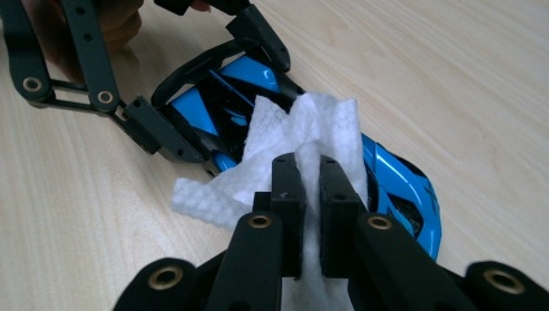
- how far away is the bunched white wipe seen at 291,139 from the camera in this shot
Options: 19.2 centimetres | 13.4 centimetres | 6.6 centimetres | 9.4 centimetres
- 9.4 centimetres
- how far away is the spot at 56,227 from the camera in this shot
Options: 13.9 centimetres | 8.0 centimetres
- 13.9 centimetres
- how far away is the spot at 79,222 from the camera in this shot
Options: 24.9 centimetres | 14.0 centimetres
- 14.0 centimetres
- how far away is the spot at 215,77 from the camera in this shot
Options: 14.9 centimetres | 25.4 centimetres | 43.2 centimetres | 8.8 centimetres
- 14.9 centimetres
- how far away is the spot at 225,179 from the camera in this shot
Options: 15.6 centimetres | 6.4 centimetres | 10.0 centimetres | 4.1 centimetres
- 10.0 centimetres
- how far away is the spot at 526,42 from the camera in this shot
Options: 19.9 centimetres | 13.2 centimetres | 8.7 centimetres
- 19.9 centimetres
